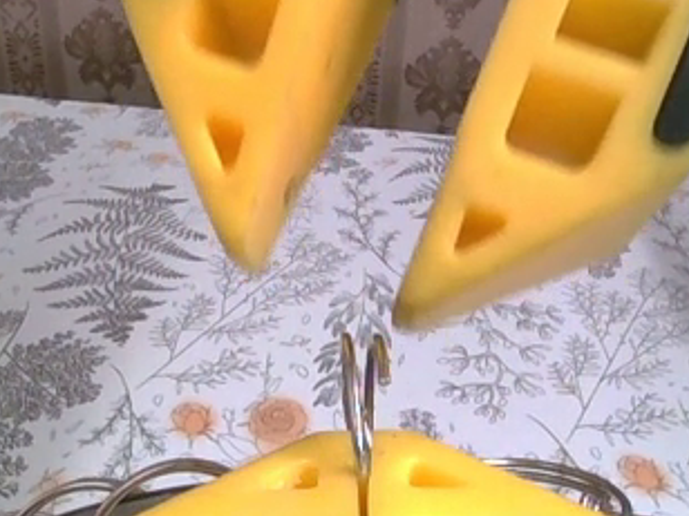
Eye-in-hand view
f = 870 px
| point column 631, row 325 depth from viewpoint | 48.2 cm |
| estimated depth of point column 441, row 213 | 9.8 cm |
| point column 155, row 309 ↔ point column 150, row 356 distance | 3.7 cm |
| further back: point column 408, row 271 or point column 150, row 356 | point column 150, row 356 |
